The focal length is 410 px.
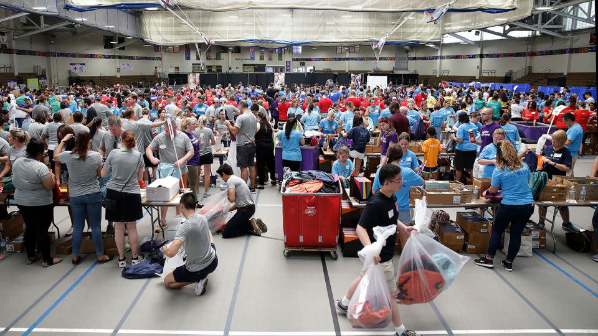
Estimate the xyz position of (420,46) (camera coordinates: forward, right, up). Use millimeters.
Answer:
(36906, 10884, 10940)

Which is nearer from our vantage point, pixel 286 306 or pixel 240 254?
pixel 286 306

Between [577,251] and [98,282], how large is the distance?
6.17 meters

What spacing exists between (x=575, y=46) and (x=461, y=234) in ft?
80.3

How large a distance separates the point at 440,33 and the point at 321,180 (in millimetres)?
24555

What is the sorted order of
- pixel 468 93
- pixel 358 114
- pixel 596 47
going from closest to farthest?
pixel 596 47
pixel 358 114
pixel 468 93

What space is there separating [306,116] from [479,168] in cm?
490

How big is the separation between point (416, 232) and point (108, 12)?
26.5 m

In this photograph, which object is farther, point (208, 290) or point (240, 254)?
point (240, 254)

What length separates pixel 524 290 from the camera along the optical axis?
457 centimetres

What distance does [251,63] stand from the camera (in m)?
37.7

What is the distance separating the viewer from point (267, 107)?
14273 millimetres

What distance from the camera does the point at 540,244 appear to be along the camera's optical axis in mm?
5676

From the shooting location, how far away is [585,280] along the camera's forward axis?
15.8 feet

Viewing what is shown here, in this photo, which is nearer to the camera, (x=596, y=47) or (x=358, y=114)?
(x=596, y=47)

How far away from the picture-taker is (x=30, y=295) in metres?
4.42

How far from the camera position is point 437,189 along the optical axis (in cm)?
551

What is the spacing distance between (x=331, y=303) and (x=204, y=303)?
1328mm

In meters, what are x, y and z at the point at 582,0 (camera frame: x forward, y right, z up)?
(17.89, 12.33, 7.31)

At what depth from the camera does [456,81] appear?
3288 cm

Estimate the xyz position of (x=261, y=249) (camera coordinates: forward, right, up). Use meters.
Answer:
(5.65, -0.51, -1.13)

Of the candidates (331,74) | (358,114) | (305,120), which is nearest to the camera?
(358,114)

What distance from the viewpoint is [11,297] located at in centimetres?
440
